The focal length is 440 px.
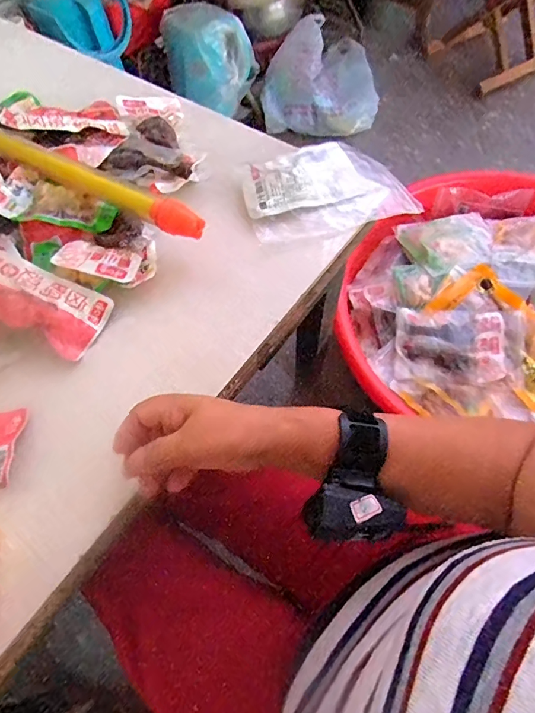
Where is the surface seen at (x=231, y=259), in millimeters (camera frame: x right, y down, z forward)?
(-39, -105, 478)

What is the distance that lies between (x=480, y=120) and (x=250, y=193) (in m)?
1.018

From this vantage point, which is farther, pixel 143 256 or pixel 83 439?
pixel 143 256

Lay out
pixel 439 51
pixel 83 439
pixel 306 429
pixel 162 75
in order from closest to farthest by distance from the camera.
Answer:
pixel 306 429 < pixel 83 439 < pixel 162 75 < pixel 439 51

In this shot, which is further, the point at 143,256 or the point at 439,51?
the point at 439,51

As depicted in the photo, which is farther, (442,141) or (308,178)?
(442,141)

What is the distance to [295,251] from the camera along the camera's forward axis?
0.469m

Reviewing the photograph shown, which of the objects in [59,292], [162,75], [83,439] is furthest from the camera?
[162,75]

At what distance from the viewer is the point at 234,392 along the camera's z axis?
1.372 ft

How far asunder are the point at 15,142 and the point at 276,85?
2.881 ft

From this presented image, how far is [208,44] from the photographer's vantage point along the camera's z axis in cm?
99.8

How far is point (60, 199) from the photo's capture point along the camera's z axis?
0.465 meters

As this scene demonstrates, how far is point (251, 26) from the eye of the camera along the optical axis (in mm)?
1189

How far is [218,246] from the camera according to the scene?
1.594 ft

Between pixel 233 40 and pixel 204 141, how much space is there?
67.7 centimetres

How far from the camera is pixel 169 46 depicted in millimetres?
1070

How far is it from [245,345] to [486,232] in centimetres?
62.9

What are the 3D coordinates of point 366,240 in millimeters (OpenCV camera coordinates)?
(208, -244, 933)

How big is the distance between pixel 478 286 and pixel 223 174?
1.616 ft

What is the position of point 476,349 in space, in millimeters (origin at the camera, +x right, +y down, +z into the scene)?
(332, -11, 703)

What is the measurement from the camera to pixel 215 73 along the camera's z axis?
104.2 cm

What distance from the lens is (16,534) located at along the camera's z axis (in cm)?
33.8

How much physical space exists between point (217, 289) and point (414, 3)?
1.453m
